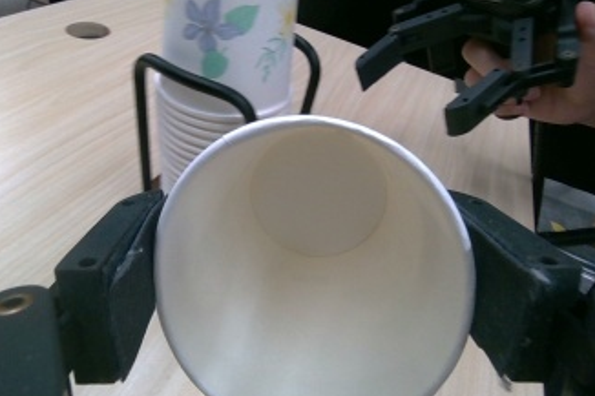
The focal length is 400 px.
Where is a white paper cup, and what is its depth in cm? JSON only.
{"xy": [314, 265], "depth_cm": 13.0}
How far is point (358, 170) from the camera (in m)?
0.12
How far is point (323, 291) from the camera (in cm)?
11.7
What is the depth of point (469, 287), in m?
0.08
